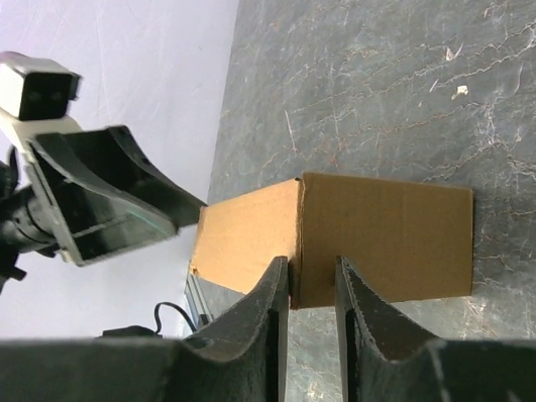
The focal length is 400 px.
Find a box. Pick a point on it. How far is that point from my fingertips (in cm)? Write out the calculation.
Where the fingertips would meet: at (312, 266), depth ≈ 14.9 cm
Box: at (404, 232), depth ≈ 16.6 cm
Ahead = object depth - fingertip depth = 16.6 - 14.9 = 1.7 cm
Right of the fingertips ≈ 3.8 cm
Down from the fingertips ≈ -1.2 cm
Straight-line distance = √(ahead² + right² + down²) = √(1.7² + 3.8² + (-1.2)²) = 4.3 cm
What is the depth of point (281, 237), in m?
0.16
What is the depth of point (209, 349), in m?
0.07
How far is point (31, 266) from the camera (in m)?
0.73
